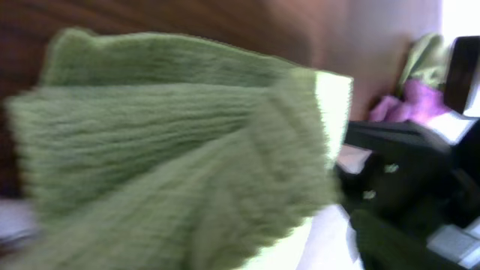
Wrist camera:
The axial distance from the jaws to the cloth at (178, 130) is 0.5 cm.
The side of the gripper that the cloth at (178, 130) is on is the left.
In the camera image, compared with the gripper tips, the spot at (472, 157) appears higher.
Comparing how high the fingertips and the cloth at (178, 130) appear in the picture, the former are lower.
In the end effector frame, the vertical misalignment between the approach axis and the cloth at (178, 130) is 3.7 cm up.
